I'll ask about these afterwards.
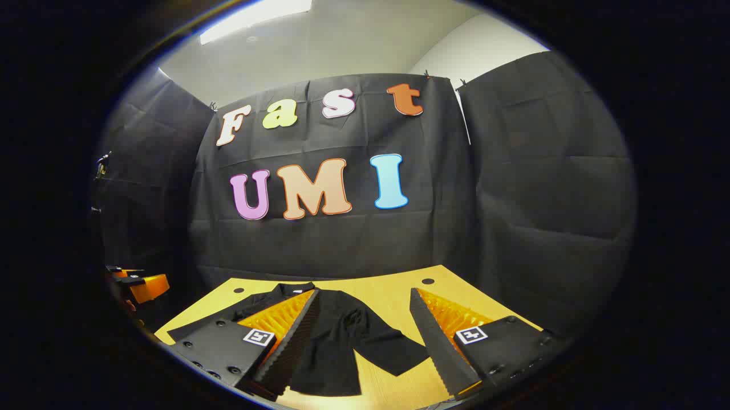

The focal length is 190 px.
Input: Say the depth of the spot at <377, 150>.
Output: It's roughly 86.9 centimetres from the lens.
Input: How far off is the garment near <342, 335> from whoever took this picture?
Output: I'd say 41.1 centimetres.
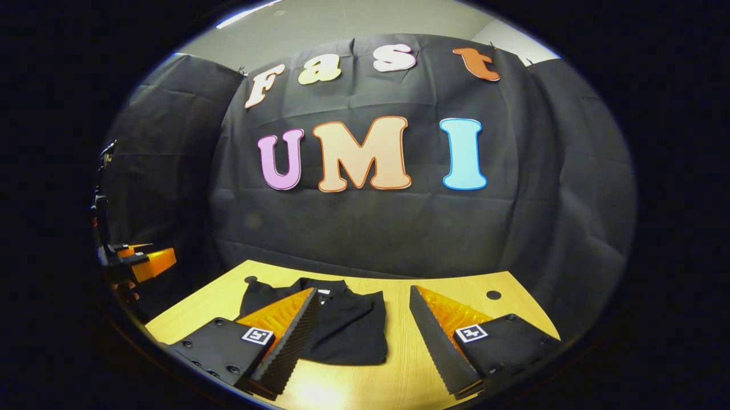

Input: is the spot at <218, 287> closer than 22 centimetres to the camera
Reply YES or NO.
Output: NO
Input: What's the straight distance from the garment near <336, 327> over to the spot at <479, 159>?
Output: It's about 71.0 centimetres.
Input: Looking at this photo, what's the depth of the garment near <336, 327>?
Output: About 35.1 centimetres.
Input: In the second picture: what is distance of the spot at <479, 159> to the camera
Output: It's about 52.6 centimetres away.
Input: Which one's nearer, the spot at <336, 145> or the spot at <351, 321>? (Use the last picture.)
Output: The spot at <351, 321> is in front.
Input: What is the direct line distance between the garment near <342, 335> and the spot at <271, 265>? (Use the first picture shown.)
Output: About 69.1 centimetres, straight-line.
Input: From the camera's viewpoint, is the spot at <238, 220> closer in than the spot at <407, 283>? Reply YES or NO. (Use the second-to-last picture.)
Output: NO
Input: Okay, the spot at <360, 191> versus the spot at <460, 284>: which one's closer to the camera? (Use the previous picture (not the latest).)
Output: the spot at <460, 284>
